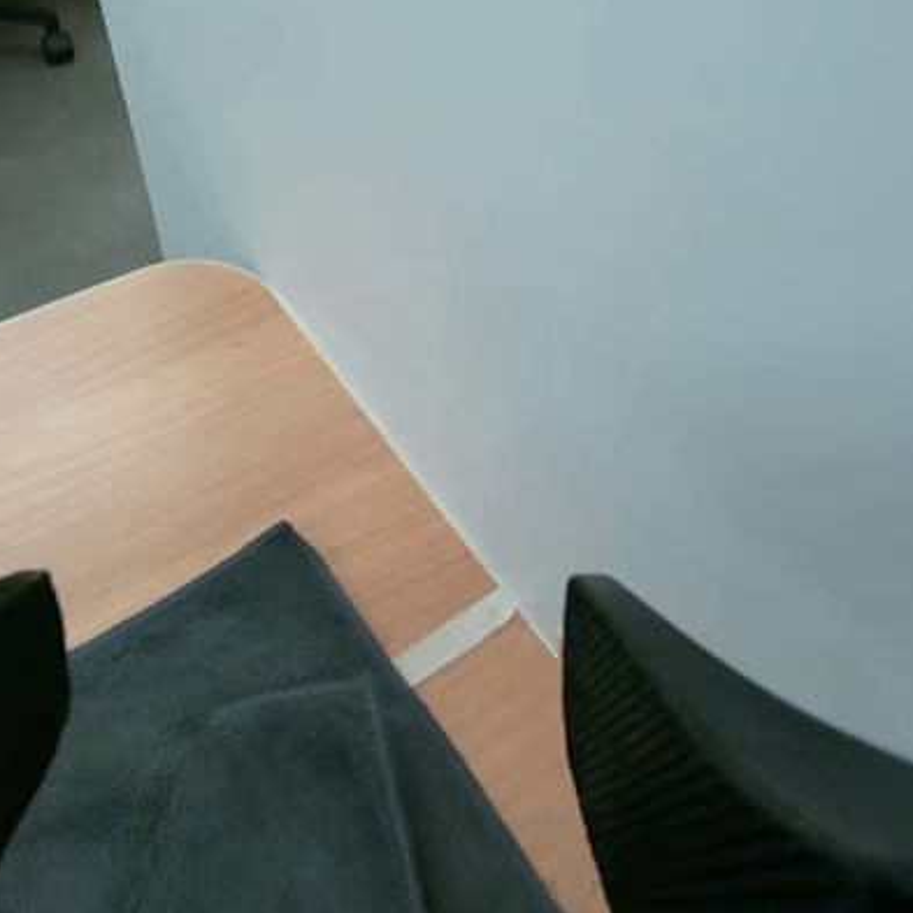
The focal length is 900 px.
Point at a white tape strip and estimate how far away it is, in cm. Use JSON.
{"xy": [493, 609], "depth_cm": 31.0}
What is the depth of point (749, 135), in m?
0.140
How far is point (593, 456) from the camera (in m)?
0.225
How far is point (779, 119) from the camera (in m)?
0.134
